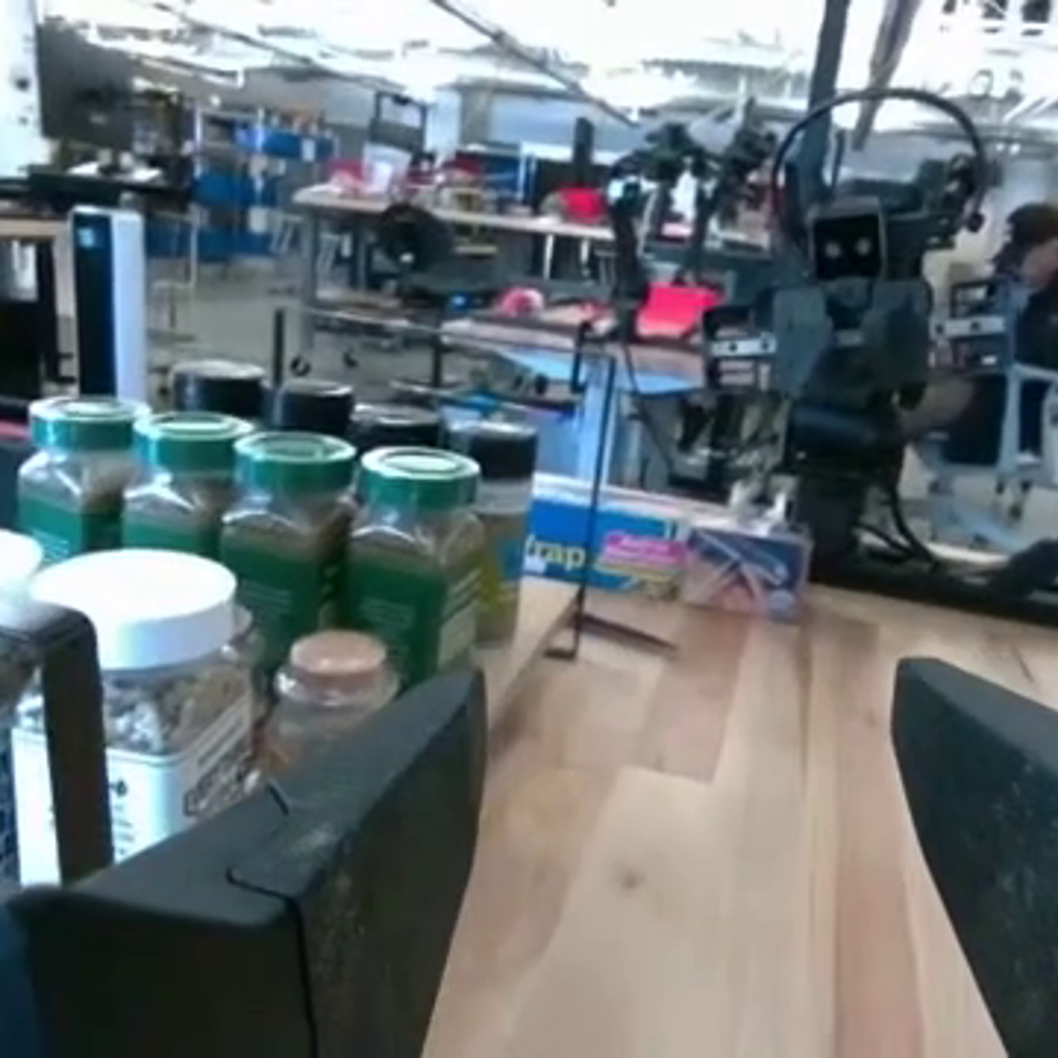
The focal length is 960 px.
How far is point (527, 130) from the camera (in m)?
4.363
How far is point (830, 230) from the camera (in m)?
0.581
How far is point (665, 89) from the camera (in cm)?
408.1
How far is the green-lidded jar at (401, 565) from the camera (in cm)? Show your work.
Real size ≈ 4.8 cm
Edges: (348, 560), (476, 572)
Size in pixels = √((476 - 348)² + (572 - 560)²) = 129 px
Distance from the camera = focal length × real size / size in pixels = 960 × 4.8 / 129 = 35.7 cm
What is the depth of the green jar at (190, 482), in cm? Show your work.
Real size ≈ 3.7 cm
Edges: (137, 474), (233, 489)
Size in pixels = √((233 - 137)² + (489 - 474)²) = 97 px
Distance from the camera = focal length × real size / size in pixels = 960 × 3.7 / 97 = 36.6 cm
